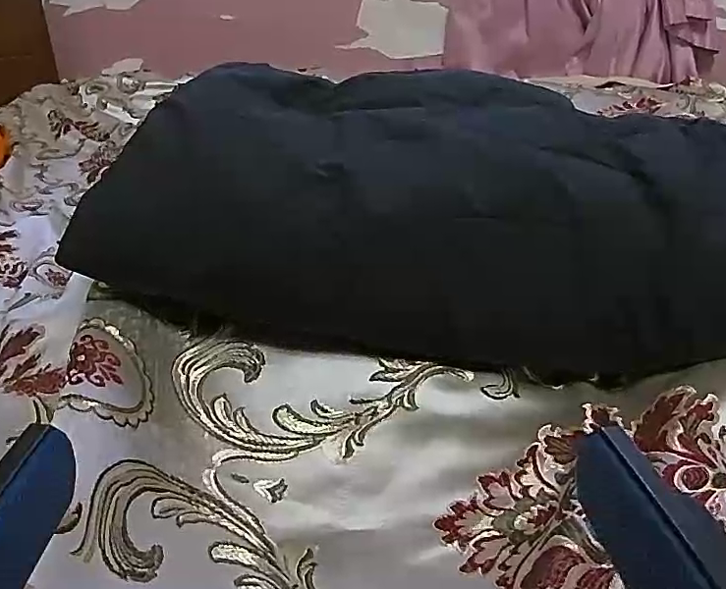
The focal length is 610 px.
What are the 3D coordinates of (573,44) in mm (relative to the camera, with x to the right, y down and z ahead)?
(505, -580, 1301)

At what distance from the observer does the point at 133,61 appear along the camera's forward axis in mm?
1489

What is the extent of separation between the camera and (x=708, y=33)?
1222 mm

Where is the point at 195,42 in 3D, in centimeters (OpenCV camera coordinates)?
(-43.2, -65.4, 145.6)

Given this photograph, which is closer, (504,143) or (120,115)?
(504,143)

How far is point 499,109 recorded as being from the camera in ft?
1.223

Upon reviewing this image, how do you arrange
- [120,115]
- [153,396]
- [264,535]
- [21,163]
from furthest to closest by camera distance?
[120,115] → [21,163] → [153,396] → [264,535]

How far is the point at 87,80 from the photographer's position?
1.304m

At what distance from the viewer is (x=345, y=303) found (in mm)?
302

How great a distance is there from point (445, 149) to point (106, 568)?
26.1 cm

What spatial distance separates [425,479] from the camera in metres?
0.259

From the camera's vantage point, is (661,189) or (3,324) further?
(3,324)

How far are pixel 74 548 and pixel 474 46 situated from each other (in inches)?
54.72

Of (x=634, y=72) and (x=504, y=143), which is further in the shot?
(x=634, y=72)

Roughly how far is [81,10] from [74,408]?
5.125ft

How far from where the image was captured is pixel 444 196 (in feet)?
0.992

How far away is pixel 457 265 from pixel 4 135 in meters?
0.937

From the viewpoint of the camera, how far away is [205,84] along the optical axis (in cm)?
38.3

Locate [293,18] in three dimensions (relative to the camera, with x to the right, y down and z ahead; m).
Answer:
(-0.167, -0.685, 1.406)

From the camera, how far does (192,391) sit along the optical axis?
0.288m

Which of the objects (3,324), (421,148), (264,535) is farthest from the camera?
(3,324)

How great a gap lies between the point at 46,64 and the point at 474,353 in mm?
1565

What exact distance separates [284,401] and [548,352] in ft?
0.440
